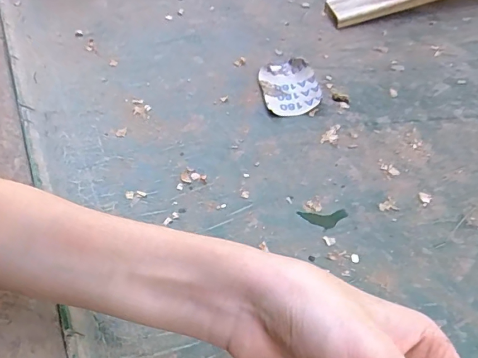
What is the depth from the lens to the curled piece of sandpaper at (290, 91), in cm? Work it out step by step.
Edges: (262, 96), (317, 79)
Actual size across the view ≈ 6.4 cm
Apparent size = √((317 − 262)² + (96 − 79)²) = 58 px
Focal length ≈ 420 px
Distance from the camera = focal length × actual size / apparent size = 420 × 6.4 / 58 = 46.3 cm
